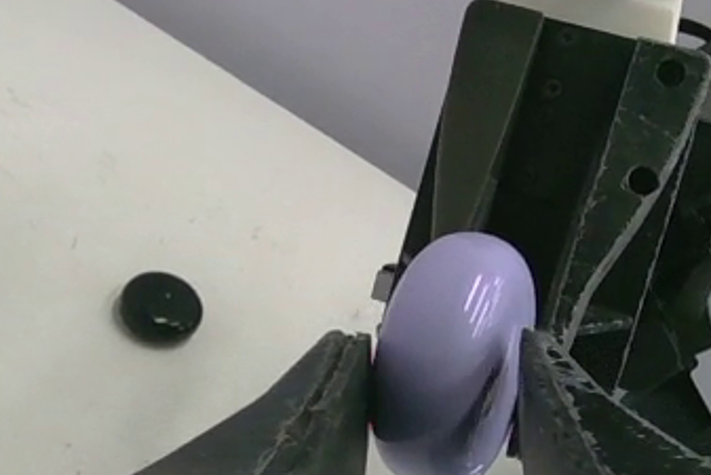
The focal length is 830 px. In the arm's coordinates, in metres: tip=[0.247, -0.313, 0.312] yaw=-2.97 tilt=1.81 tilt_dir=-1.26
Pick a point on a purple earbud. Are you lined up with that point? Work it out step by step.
Purple earbud: pixel (463, 302)
Going straight down, the gripper lands at: (442, 349)
Gap right in the image ≈ -0.002 m
Gap up in the image ≈ 0.000 m
Image right, in the arm's axes = (cos(yaw), sin(yaw)) = (cos(-2.97), sin(-2.97)) = (-0.985, -0.171)
Image up, in the arm's axes = (-sin(yaw), cos(yaw)) = (0.171, -0.985)
Move = gap right × image right + gap up × image up = -0.002 × (-0.985, -0.171) + 0.000 × (0.171, -0.985) = (0.002, 0.000) m
New position = tip + move = (0.247, -0.313) + (0.002, 0.000) = (0.249, -0.313) m
Length of the move = √(0.002² + 0.000²) = 0.002 m
Lined up (within 0.02 m)? 0.002 < 0.02, so yes
